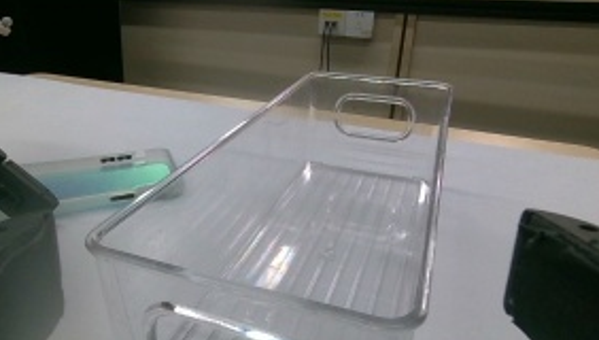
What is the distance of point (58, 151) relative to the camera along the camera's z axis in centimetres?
37.8

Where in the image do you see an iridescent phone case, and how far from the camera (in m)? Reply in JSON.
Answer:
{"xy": [100, 175], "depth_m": 0.329}

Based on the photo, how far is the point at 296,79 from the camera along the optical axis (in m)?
1.607

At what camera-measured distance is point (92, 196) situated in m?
0.302

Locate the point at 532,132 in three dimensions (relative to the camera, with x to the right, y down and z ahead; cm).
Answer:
(69.6, -11.0, 149.9)

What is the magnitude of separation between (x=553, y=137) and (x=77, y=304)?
155.0cm

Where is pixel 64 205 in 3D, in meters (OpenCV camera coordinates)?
(-0.156, 0.023, 0.289)

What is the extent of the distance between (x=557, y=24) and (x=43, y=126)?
1.373m

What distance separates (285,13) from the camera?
152.8cm

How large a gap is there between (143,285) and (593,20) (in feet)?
3.814

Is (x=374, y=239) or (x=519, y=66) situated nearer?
(x=374, y=239)

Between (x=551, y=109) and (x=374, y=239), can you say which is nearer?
(x=374, y=239)

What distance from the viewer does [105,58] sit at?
1360mm

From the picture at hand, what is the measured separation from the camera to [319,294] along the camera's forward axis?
231 millimetres

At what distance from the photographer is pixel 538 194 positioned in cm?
34.7

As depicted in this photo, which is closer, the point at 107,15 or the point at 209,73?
the point at 107,15

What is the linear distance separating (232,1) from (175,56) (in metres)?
0.316

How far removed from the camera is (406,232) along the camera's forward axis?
0.948 ft

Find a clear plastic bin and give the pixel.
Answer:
(292, 260)
